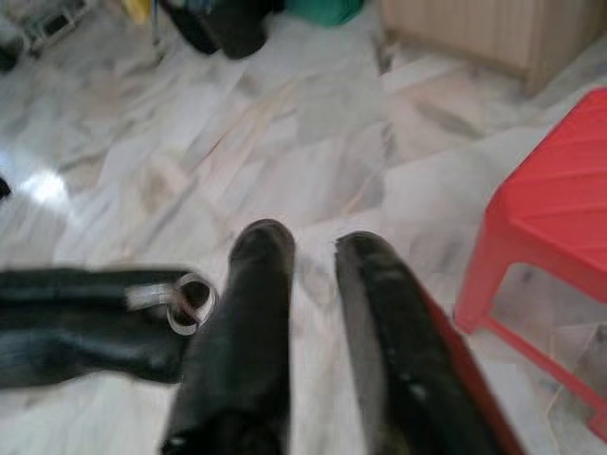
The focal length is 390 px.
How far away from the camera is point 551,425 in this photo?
0.700 m

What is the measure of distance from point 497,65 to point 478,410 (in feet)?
4.152

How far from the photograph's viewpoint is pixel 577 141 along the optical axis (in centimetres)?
47.2

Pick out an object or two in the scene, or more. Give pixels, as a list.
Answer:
- key ring [191,303]

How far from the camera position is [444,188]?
1.026m

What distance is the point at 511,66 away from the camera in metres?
1.057

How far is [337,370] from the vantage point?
0.884 meters

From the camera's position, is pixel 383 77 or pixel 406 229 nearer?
pixel 406 229

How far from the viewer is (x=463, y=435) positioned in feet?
0.249

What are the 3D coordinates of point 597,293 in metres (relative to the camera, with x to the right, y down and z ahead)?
(0.313, 0.074, 0.399)

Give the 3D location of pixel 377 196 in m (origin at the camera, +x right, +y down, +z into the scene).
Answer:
(0.219, -0.076, 1.094)

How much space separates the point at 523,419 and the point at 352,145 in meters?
0.848

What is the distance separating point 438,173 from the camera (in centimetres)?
105.6

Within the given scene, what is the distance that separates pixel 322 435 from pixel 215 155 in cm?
104.0

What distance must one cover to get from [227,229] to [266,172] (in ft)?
0.788

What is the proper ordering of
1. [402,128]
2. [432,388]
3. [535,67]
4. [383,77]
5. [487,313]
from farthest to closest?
[383,77] → [402,128] → [535,67] → [487,313] → [432,388]

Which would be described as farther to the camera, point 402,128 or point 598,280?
point 402,128

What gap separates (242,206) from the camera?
1.274 m
